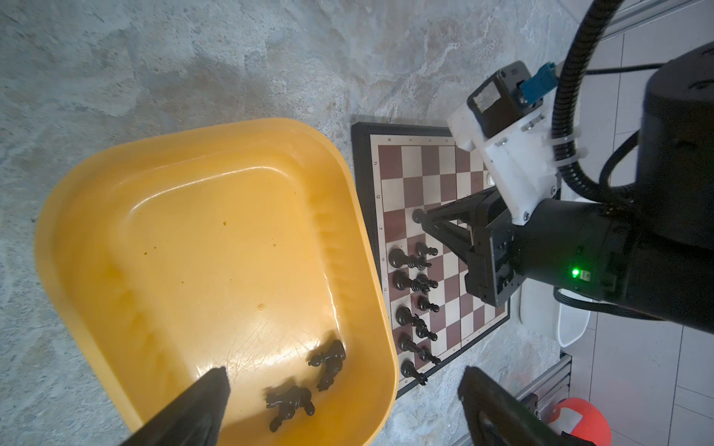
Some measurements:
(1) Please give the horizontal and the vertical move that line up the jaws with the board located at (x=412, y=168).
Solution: Right: 80 mm / up: 28 mm
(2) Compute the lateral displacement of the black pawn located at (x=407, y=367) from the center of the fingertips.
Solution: Right: 77 mm
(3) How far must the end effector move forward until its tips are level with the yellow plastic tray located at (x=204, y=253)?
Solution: 104 mm
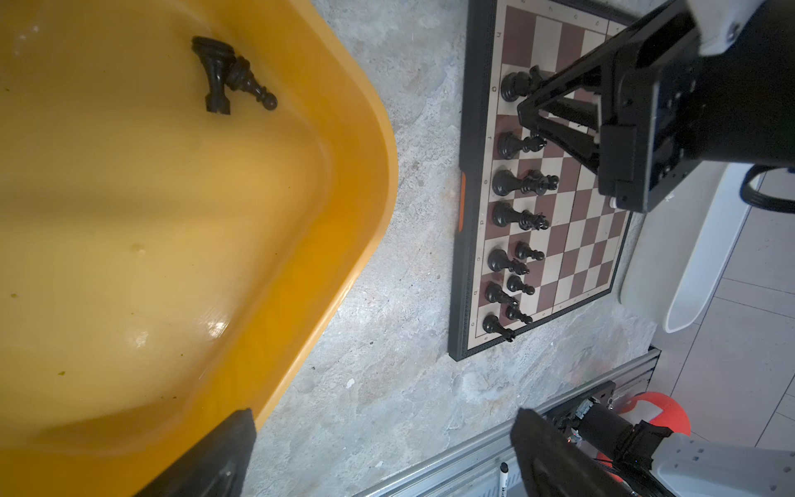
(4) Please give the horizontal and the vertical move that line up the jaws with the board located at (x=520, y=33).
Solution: Right: 104 mm / up: 138 mm
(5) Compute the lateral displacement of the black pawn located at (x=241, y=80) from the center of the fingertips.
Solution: Left: 68 mm
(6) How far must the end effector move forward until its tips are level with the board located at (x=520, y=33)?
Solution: 190 mm
